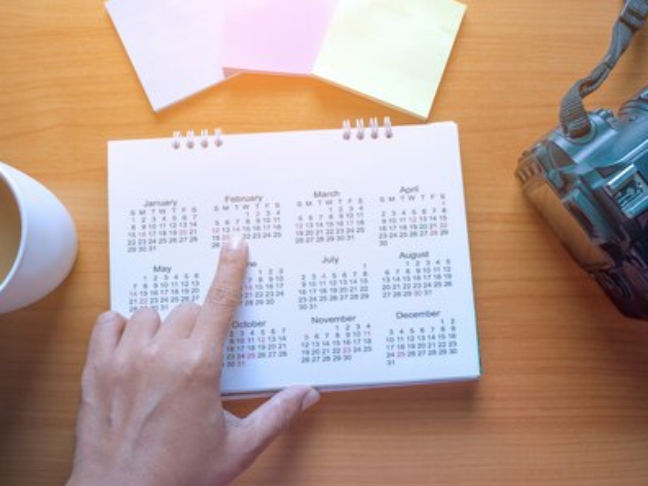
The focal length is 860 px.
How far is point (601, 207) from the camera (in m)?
0.46
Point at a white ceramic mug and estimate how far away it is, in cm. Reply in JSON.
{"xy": [13, 288], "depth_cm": 44.9}
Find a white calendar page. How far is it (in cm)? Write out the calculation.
Position in the image: (308, 251)
Edge pixels: (108, 202), (472, 293)
Size in the image = √((472 − 108)² + (293 − 202)²) = 375 px
Physical size ≈ 22.4 cm
Distance = focal length × physical size / size in the image = 860 × 22.4 / 375 = 51.4 cm
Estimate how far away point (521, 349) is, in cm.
51.8
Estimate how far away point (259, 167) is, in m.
0.52
